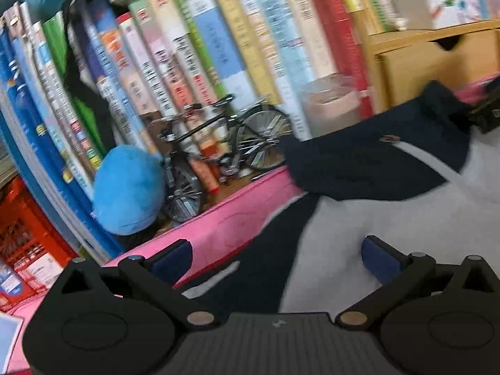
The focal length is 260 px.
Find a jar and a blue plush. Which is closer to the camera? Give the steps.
Jar: at (331, 103), depth ≈ 24.7 cm
Blue plush: at (128, 194), depth ≈ 18.1 cm
Comparison: 18.1 < 24.7
Closer to the camera: blue plush
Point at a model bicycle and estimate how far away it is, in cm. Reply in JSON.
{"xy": [223, 152], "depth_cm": 24.2}
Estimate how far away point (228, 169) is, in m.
0.248
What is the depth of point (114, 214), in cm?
18.0
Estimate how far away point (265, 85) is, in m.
0.239
